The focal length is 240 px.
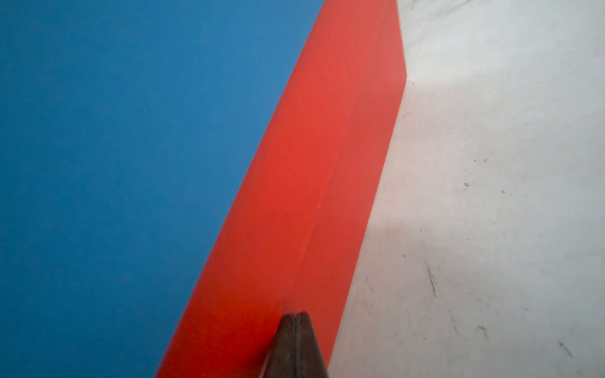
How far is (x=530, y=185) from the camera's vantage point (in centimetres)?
13.5

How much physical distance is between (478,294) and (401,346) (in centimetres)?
4.7

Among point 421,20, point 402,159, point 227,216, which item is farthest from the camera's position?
point 421,20

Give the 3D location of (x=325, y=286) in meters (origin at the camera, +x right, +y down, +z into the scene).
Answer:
(0.011, 0.046, 0.121)

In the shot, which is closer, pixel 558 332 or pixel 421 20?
pixel 558 332

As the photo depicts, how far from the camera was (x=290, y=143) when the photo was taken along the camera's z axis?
0.262 ft

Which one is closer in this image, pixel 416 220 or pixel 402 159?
pixel 416 220

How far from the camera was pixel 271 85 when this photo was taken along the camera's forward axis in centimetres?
6.8

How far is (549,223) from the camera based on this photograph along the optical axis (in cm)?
12.4

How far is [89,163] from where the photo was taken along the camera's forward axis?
1.62 inches

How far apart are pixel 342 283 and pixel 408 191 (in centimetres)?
7.5

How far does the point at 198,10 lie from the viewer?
5.0 cm

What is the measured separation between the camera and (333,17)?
0.293ft

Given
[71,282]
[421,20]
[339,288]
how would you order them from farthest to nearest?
[421,20]
[339,288]
[71,282]

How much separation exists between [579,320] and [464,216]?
58mm

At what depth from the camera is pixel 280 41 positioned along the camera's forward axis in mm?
69

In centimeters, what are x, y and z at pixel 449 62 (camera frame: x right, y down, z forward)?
(11.9, -9.6, 19.8)

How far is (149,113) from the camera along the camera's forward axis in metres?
0.05

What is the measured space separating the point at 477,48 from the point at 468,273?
0.17m

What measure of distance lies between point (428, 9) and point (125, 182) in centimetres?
29.6

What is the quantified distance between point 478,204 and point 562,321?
5.9cm

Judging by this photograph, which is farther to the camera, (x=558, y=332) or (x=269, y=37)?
(x=558, y=332)

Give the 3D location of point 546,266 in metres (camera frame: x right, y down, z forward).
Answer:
(0.117, 0.035, 0.117)
